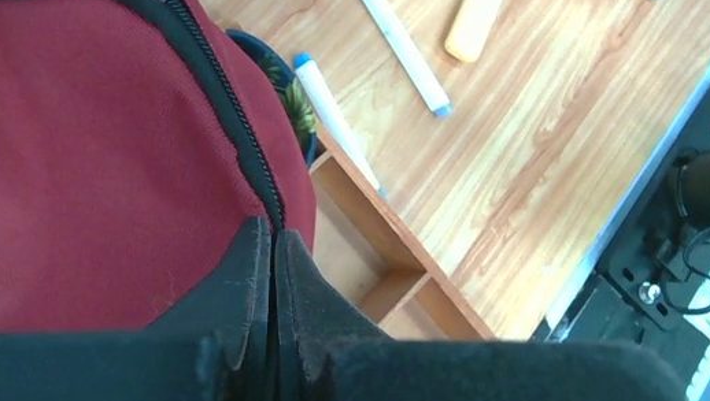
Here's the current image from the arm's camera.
What's the camera depth reading for point (609, 171)? No need to be exact. Reply in plain English.
Answer: The scene depth at point (609, 171) is 0.44 m.
depth from camera for point (411, 175)
No need to be exact. Reply in plain English.
Answer: In this image, the depth of point (411, 175) is roughly 0.38 m.
Determine whether point (189, 170) is positioned farther from the camera than point (499, 275). True or false?
Answer: False
Which is closer to where the photo was taken from, point (196, 115) or point (448, 129)? Reply in plain English.
Answer: Between point (196, 115) and point (448, 129), the one that comes first in depth is point (196, 115).
i need the depth for point (159, 294)
No need to be exact. Reply in plain English.
Answer: Looking through the camera, point (159, 294) is about 0.18 m away.
How far from point (609, 171) is point (411, 175)? No need to be exact. Reply in plain English.
Answer: Measured point to point, point (411, 175) and point (609, 171) are 0.16 m apart.
